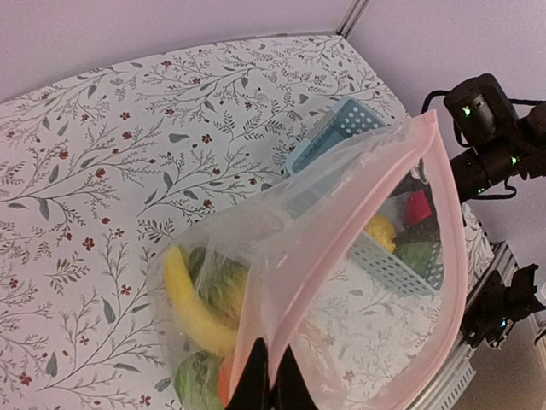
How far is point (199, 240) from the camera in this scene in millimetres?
351

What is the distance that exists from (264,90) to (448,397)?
0.665 m

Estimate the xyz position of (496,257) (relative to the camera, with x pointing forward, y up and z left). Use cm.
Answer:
(54.4, -13.5, -54.4)

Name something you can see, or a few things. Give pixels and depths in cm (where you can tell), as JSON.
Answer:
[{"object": "banana", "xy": [189, 301], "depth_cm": 28.9}, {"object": "pale pink zipper", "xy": [445, 231]}]

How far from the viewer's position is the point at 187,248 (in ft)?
1.118

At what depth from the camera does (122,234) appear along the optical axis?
1.136 ft

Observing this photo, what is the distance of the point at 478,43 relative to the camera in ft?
1.519

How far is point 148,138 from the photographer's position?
41.3 centimetres

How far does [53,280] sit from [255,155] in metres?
0.349

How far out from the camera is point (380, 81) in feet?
2.163

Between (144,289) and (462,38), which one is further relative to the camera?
(462,38)

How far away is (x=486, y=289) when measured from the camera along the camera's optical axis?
47.8cm

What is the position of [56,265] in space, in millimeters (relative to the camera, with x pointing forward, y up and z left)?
(301, -83, 277)

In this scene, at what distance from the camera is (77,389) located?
24.7 cm

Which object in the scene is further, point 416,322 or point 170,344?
point 416,322

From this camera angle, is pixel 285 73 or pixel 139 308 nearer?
pixel 139 308

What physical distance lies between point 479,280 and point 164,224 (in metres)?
0.619

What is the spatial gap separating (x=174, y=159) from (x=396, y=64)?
0.619m
